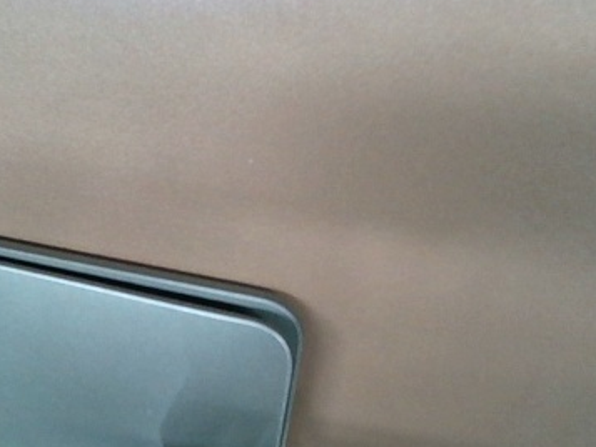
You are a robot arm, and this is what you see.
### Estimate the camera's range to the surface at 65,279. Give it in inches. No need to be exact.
About 6 inches.

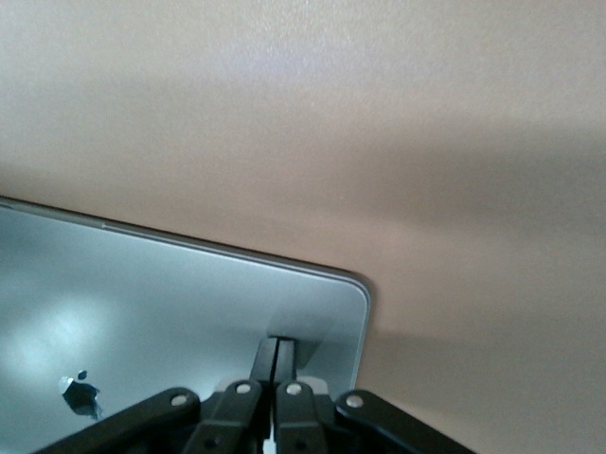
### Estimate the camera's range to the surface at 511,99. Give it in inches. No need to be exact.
About 5 inches.

